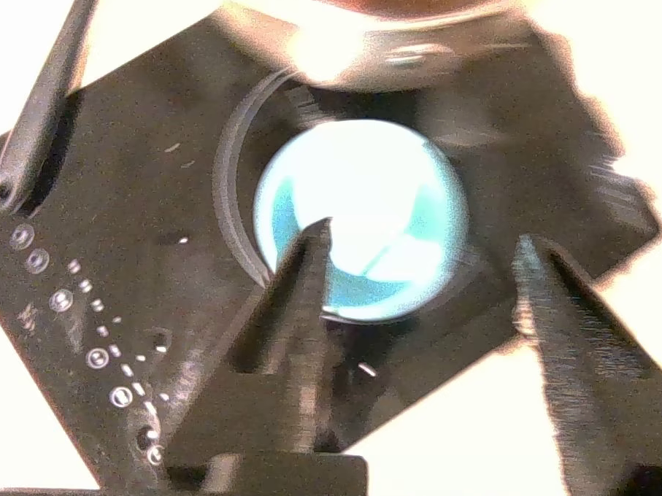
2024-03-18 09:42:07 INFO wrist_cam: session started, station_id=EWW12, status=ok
Please tell me the depth of the spot located at x=133, y=265 as seen from the camera. Measure in meters. No need to be exact. Answer: 0.37 m.
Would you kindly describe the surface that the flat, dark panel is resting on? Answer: It is resting on a very bright, pale surface.
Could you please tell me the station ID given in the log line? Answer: The station ID is EWW12.
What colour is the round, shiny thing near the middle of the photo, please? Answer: Light blue and white
How far away from the viewer does the spot at x=238, y=74 sit in meters? No need to be exact. Answer: 0.37 m.
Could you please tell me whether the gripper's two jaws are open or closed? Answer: They are open.
